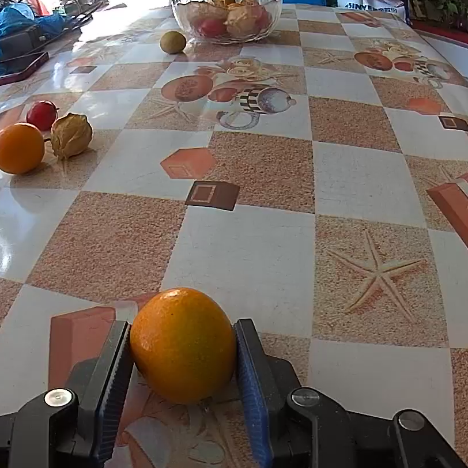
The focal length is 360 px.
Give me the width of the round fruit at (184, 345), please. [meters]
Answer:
0.032
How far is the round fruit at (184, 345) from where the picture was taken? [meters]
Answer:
0.102
